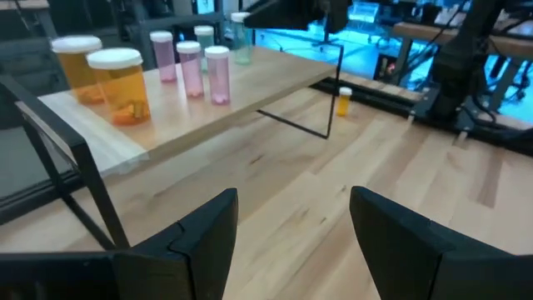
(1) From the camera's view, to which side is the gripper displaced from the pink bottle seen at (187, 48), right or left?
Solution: right
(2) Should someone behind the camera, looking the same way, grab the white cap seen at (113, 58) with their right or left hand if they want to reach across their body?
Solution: right
